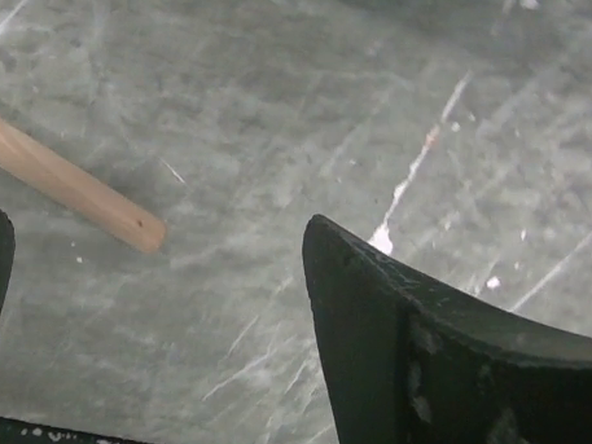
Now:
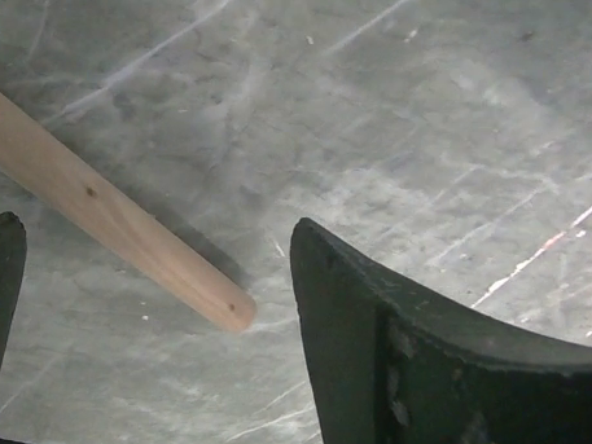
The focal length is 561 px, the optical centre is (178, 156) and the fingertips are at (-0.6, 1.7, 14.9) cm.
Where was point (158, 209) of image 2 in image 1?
[60, 147]
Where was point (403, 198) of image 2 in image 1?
[270, 111]
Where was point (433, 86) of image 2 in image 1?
[251, 5]
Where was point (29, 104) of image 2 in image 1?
out of view
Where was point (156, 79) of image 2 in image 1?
[23, 33]
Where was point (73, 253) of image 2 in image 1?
out of view
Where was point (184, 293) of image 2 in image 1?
[112, 230]
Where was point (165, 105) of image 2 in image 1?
[37, 54]
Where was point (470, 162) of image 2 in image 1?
[316, 69]
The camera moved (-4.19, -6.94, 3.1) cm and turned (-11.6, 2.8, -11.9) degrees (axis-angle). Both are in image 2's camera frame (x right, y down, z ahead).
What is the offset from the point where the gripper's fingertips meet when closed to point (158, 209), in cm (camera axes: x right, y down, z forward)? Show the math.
Same point in image 1: (60, 147)
Lens distortion: small
Corrected for the turn = (60, 147) rotated by (11.6, -2.8, 11.9) degrees = (44, 3)
Disparity in y = 3 - 209 = -206 px
Pixels from centre = 3 - 156 = -153 px
Depth = (focal length * move down - pixels from centre * move ahead) / disparity = (561 * (-6.94) - (-153) * 3.1) / (-206) = (-3893.34 - (-474.3)) / (-206) = -3419.04 / (-206) = 16.6 cm
Right of the camera = (x - centre x) * depth / focal length = (158 - 178) * 16.6 / 561 = -0.6 cm
Down from the camera = (y - centre y) * depth / focal length = (209 - 156) * 16.6 / 561 = 1.6 cm
From the fingertips = (right, down, depth) - fingertips = (-0.6, 1.6, 16.6) - (-0.6, 1.7, 14.9) = (0.0, -0.1, 1.7) cm
Between the fingers? maybe
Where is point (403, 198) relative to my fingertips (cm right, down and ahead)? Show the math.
Same point in image 1: (270, 111)
Lens distortion: small
Corrected for the turn = (270, 111) rotated by (11.6, -2.8, 11.9) degrees = (264, 13)
Disparity in y = 13 - 198 = -185 px
Pixels from centre = 13 - 156 = -143 px
Depth = (focal length * move down - pixels from centre * move ahead) / disparity = (561 * (-6.94) - (-143) * 3.1) / (-185) = (-3893.34 - (-443.3)) / (-185) = -3450.04 / (-185) = 18.6 cm
Right of the camera = (x - centre x) * depth / focal length = (403 - 178) * 18.6 / 561 = 7.5 cm
Down from the camera = (y - centre y) * depth / focal length = (198 - 156) * 18.6 / 561 = 1.4 cm
From the fingertips = (right, down, depth) - fingertips = (7.5, 1.4, 18.6) - (-0.6, 1.7, 14.9) = (8.1, -0.3, 3.7) cm
Between the fingers? no
